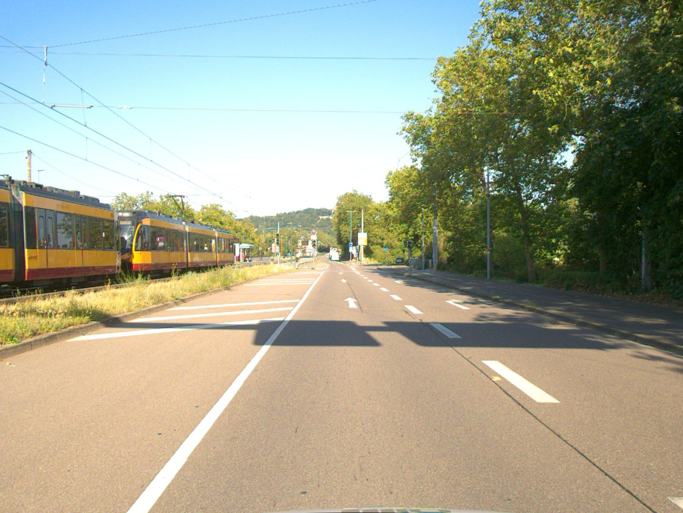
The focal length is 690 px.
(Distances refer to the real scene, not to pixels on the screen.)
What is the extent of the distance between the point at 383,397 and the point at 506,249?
118 feet

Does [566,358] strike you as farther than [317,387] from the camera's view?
Yes

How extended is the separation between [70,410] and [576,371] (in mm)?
6404

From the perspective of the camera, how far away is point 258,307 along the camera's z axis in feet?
66.2

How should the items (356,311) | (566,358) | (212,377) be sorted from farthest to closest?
(356,311) → (566,358) → (212,377)

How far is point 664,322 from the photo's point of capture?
599 inches

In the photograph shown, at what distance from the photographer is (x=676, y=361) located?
1058cm

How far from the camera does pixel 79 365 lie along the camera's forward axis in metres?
9.21

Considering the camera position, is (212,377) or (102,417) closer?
(102,417)

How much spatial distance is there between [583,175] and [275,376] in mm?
15835

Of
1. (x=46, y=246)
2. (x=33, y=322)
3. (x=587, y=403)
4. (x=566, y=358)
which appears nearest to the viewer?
(x=587, y=403)

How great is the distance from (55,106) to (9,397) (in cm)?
1574

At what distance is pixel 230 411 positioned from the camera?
6.75 meters

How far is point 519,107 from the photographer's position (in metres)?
27.1

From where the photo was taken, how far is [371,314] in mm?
18690

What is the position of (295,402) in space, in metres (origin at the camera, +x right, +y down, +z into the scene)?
(-0.47, 1.43, 7.09)

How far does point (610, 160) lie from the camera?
1787 cm

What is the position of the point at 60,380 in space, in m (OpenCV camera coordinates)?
(-3.26, 1.38, 8.11)

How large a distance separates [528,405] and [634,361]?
4.26 m

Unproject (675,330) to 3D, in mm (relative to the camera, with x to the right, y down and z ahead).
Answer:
(6742, 1424, 13768)

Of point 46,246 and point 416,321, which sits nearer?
point 416,321

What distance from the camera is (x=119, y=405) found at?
6887 millimetres

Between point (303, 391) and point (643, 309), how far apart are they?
13.8 metres
